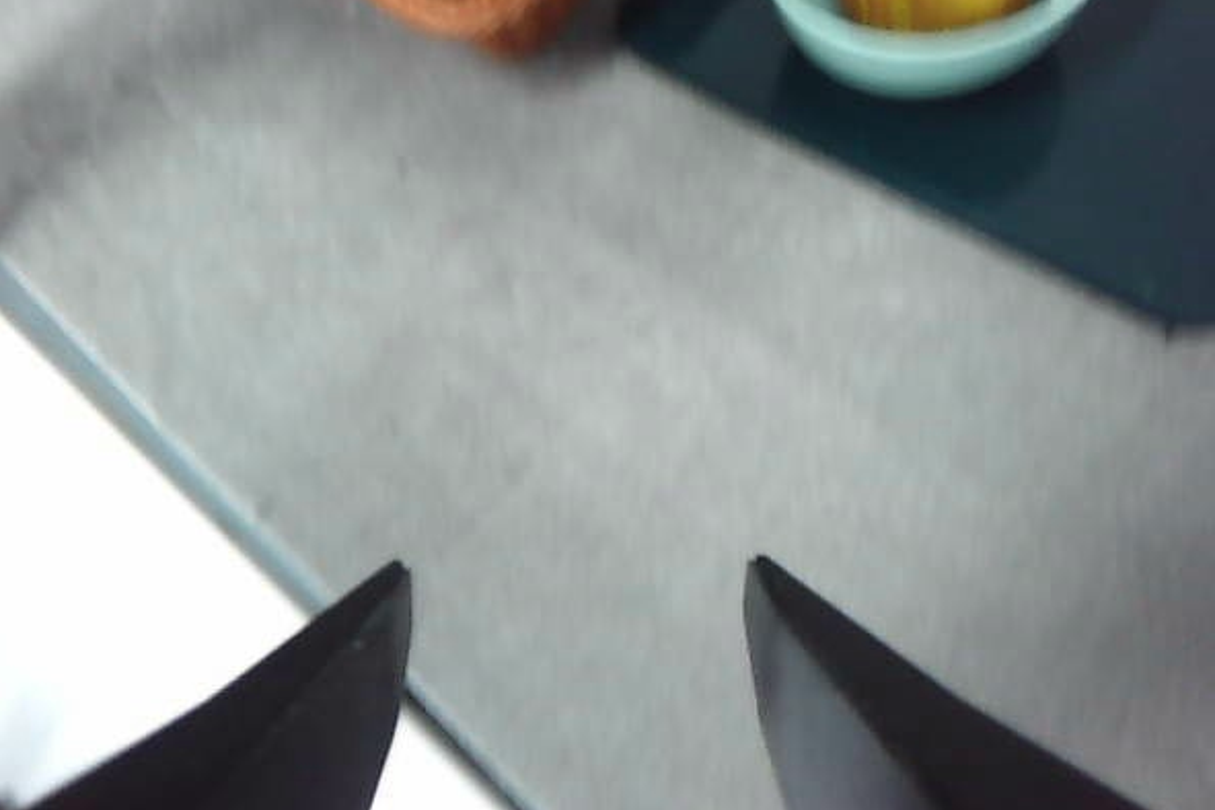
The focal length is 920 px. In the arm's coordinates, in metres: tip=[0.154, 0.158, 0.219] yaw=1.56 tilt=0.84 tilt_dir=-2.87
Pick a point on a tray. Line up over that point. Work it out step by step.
Tray: pixel (1080, 159)
Going straight down, the gripper lands at: (753, 705)
Error right in the image ≈ 0.128 m
Error up in the image ≈ 0.180 m
Image right, in the arm's axes = (cos(yaw), sin(yaw)) = (cos(1.56), sin(1.56)) = (0.011, 1.000)
Image up, in the arm's axes = (-sin(yaw), cos(yaw)) = (-1.000, 0.011)
Move = error right × image right + error up × image up = 0.128 × (0.011, 1.000) + 0.180 × (-1.000, 0.011) = (-0.179, 0.130) m
Target = tip + move = (0.154, 0.158) + (-0.179, 0.130) = (-0.025, 0.288) m
Length of the move = √((-0.179)² + 0.130²) = 0.221 m
Lined up before the move (within 0.02 m)? 0.221 ≥ 0.02, so no
